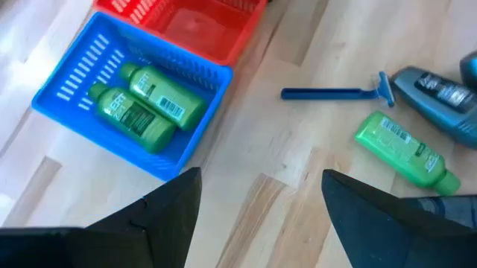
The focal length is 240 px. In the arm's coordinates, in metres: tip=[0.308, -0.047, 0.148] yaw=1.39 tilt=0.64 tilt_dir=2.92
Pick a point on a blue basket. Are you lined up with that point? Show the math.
Blue basket: pixel (82, 112)
Spot straight below the gripper: (246, 194)
Offset right in the image ≈ -0.174 m
Offset up in the image ≈ 0.085 m
Image right, in the arm's axes = (cos(yaw), sin(yaw)) = (cos(1.39), sin(1.39)) = (0.180, 0.984)
Image up, in the arm's axes = (-sin(yaw), cos(yaw)) = (-0.984, 0.180)
Move = offset right × image right + offset up × image up = -0.174 × (0.180, 0.984) + 0.085 × (-0.984, 0.180) = (-0.115, -0.156) m
Target = tip + move = (0.308, -0.047) + (-0.115, -0.156) = (0.193, -0.203) m
Distance to move = √((-0.115)² + (-0.156)²) = 0.194 m
Lined up (within 0.02 m)? 0.194 ≥ 0.02, so no
